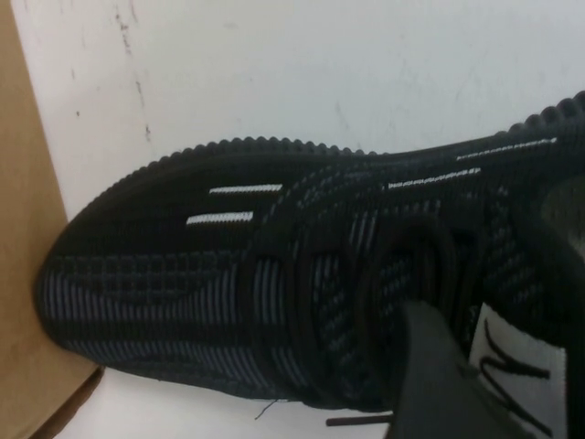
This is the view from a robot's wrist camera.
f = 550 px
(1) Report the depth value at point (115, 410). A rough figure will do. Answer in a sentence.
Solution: Looking through the camera, point (115, 410) is about 0.28 metres away.
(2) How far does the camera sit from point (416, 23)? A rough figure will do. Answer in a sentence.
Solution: From where the picture was taken, point (416, 23) is about 0.21 metres away.
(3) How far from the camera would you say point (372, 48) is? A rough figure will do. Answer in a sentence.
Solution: The estimated depth of point (372, 48) from the camera is 0.22 metres.
